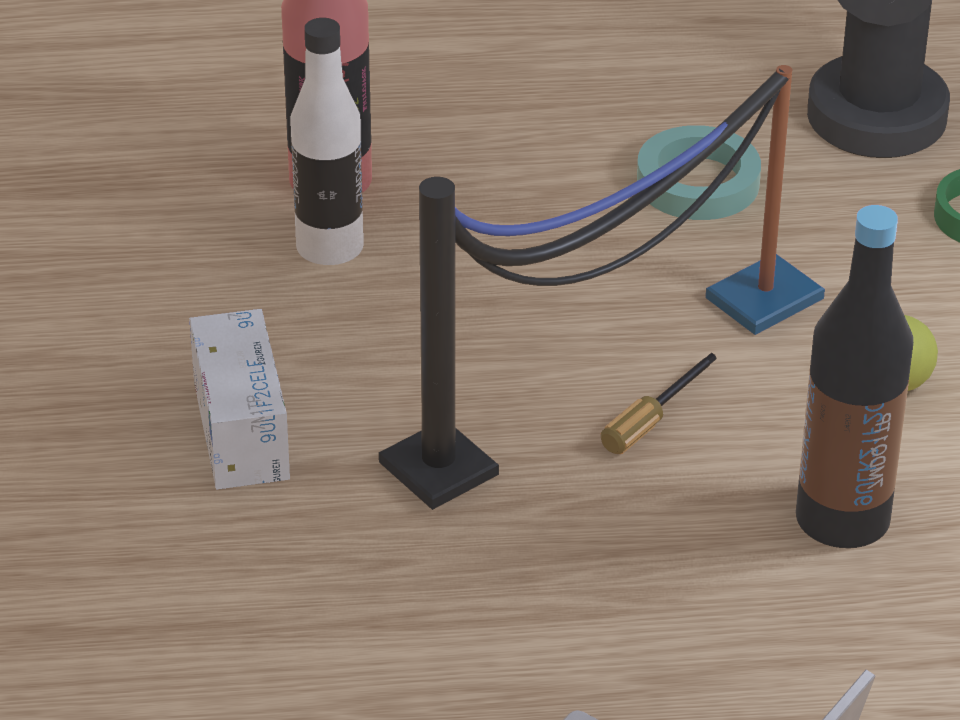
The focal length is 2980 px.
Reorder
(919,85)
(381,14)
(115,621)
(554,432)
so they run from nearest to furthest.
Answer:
(115,621) → (554,432) → (919,85) → (381,14)

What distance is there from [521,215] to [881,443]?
51.6 cm

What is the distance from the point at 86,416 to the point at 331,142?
1.031 ft

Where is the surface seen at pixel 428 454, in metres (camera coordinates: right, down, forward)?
(-0.041, 0.076, 2.399)

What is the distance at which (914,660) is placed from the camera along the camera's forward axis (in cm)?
226.5

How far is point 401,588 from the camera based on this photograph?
7.617ft

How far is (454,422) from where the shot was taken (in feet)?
7.828

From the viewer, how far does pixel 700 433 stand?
246.1 centimetres

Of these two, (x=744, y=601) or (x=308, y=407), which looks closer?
(x=744, y=601)

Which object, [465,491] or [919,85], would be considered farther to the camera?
[919,85]

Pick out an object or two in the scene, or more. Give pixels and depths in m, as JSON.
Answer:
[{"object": "screwdriver", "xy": [645, 413], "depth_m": 2.444}, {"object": "box", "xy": [239, 399], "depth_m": 2.380}]

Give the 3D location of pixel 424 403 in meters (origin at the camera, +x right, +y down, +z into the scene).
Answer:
(-0.044, 0.035, 2.368)

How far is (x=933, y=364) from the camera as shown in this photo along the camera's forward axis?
2477mm

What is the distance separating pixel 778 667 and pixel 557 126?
713mm

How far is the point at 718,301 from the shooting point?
2.579 m

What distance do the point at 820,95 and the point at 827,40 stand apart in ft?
0.485

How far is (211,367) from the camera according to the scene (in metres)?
2.410

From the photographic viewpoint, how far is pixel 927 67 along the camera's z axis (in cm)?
280.4
